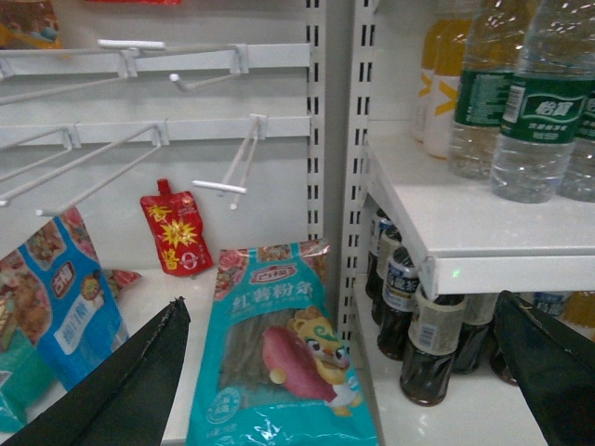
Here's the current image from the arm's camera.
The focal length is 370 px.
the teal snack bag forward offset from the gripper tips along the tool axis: 22.6 centimetres
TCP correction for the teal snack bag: 3.8 centimetres to the left / 28.7 centimetres down
